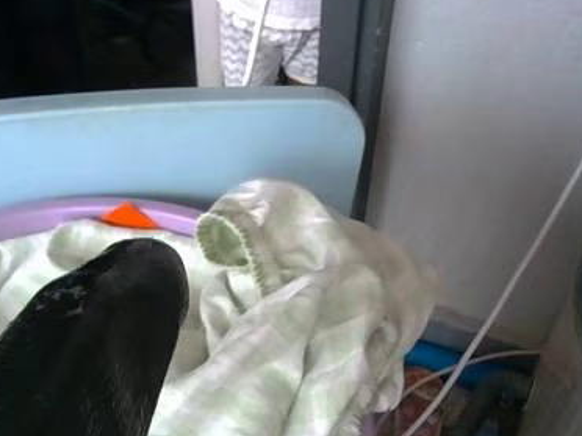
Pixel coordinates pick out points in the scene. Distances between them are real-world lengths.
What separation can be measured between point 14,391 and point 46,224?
0.390 meters

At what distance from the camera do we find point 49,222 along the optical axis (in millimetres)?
430

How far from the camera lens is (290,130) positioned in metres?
0.462

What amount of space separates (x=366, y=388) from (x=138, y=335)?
0.210 metres

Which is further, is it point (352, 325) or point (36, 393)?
point (352, 325)

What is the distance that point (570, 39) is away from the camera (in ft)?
2.308

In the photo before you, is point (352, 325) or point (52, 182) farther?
point (52, 182)

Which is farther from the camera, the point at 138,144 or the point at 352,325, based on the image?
the point at 138,144

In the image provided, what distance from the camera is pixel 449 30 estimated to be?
75.3 cm

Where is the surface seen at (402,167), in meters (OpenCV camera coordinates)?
(0.158, -0.070, 0.884)

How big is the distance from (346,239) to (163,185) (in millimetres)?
191

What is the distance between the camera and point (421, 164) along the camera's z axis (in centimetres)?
86.9

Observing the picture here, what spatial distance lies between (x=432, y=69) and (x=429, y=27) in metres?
0.053

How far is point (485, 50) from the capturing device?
0.747 metres

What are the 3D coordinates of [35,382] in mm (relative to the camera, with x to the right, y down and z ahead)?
(-26, 17, 65)

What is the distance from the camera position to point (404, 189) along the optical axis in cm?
90.1

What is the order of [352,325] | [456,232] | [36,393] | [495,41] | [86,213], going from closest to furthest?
[36,393]
[352,325]
[86,213]
[495,41]
[456,232]

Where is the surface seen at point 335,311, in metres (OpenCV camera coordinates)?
(0.020, 0.043, 0.285)

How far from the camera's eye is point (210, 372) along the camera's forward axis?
25.0 cm

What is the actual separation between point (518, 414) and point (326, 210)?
66.1cm

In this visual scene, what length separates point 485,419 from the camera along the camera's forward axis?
86.0cm

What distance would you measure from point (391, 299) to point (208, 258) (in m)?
0.094

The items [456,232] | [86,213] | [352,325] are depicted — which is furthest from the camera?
[456,232]
